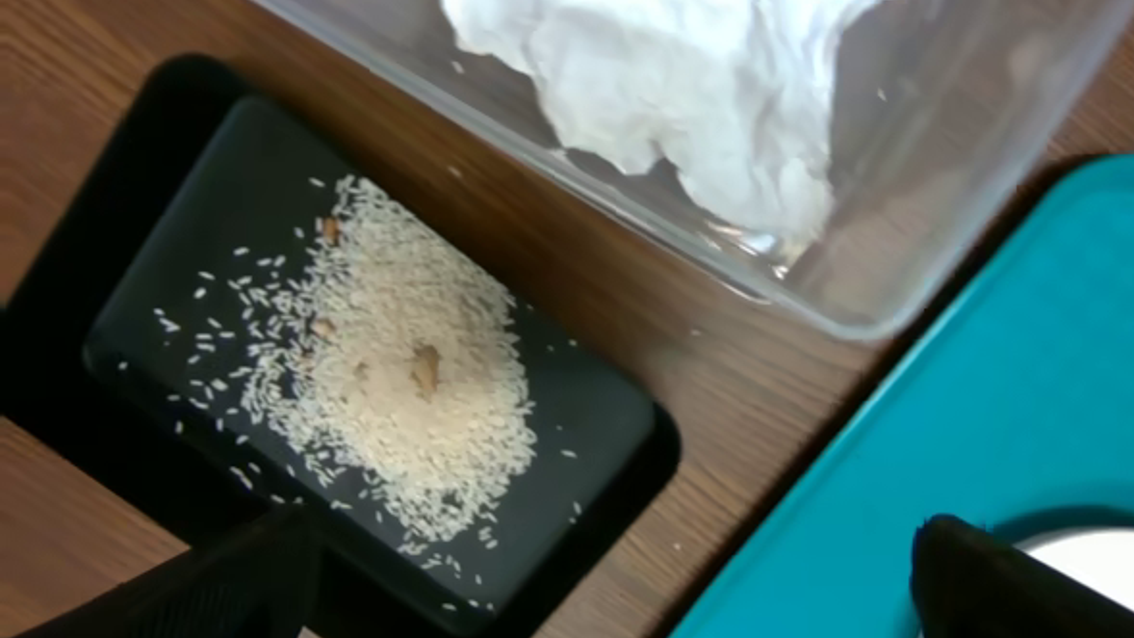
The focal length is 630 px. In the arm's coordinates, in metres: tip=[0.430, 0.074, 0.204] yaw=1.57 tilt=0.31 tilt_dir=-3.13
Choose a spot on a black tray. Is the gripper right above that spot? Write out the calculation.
Black tray: pixel (212, 149)
Where the gripper would land: (619, 328)
Gap right in the image ≈ -0.190 m
Gap up in the image ≈ 0.082 m
Image right, in the arm's axes = (cos(yaw), sin(yaw)) = (cos(1.57), sin(1.57)) = (0.001, 1.000)
Image up, in the arm's axes = (-sin(yaw), cos(yaw)) = (-1.000, 0.001)
Move = gap right × image right + gap up × image up = -0.190 × (0.001, 1.000) + 0.082 × (-1.000, 0.001) = (-0.082, -0.190) m
Target = tip + move = (0.430, 0.074) + (-0.082, -0.190) = (0.348, -0.116) m
Distance to move = √((-0.082)² + (-0.190)²) = 0.207 m
Lined up (within 0.02 m)? 0.207 ≥ 0.02, so no
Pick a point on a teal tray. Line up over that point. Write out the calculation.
Teal tray: pixel (1042, 425)
Where the gripper would land: (619, 328)
Gap right in the image ≈ 0.208 m
Gap up in the image ≈ -0.044 m
Image right, in the arm's axes = (cos(yaw), sin(yaw)) = (cos(1.57), sin(1.57)) = (0.001, 1.000)
Image up, in the arm's axes = (-sin(yaw), cos(yaw)) = (-1.000, 0.001)
Move = gap right × image right + gap up × image up = 0.208 × (0.001, 1.000) + (-0.044) × (-1.000, 0.001) = (0.044, 0.208) m
Target = tip + move = (0.430, 0.074) + (0.044, 0.208) = (0.474, 0.282) m
Distance to move = √(0.044² + 0.208²) = 0.213 m
Lined up to begin with (within 0.02 m)? 0.213 ≥ 0.02, so no
